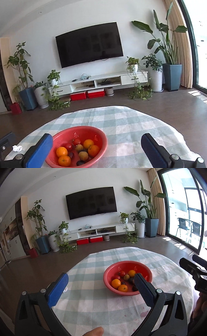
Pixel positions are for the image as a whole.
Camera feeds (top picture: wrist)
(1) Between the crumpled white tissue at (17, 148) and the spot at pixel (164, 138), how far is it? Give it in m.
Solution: 0.58 meters
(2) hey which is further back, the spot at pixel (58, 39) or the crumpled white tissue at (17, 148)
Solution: The spot at pixel (58, 39)
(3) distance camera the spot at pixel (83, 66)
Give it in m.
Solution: 2.32 meters
